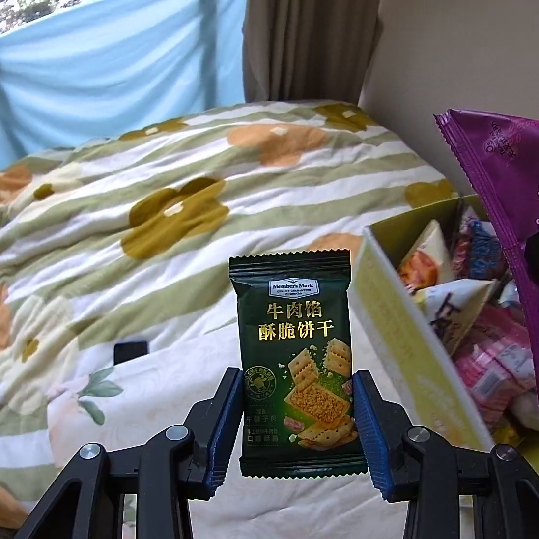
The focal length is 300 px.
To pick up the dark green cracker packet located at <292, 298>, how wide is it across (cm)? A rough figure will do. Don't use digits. four centimetres
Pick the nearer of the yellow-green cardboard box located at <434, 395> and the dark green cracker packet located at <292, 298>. the dark green cracker packet
